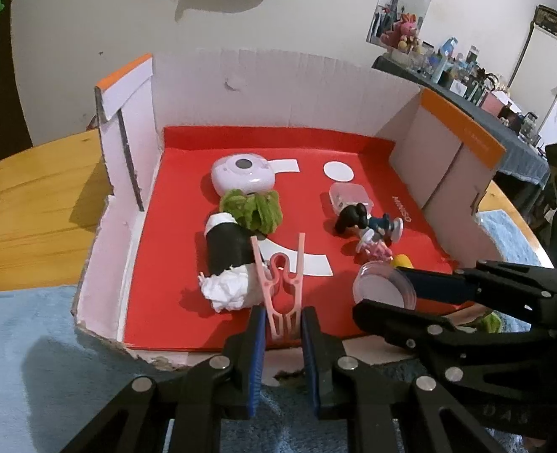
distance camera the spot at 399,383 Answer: approximately 64 mm
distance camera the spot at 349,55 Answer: approximately 1043 mm
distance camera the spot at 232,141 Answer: approximately 235 mm
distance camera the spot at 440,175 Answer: approximately 218 mm
